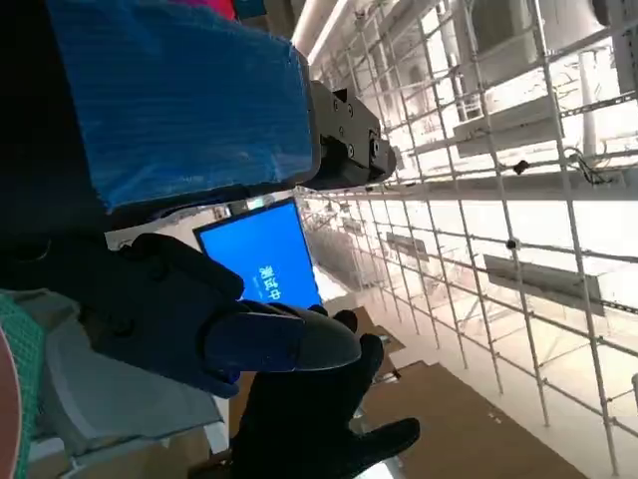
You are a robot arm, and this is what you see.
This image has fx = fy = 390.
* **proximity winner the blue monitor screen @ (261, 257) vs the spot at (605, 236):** the blue monitor screen @ (261, 257)
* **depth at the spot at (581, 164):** 230cm
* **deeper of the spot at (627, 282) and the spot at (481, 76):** the spot at (481, 76)
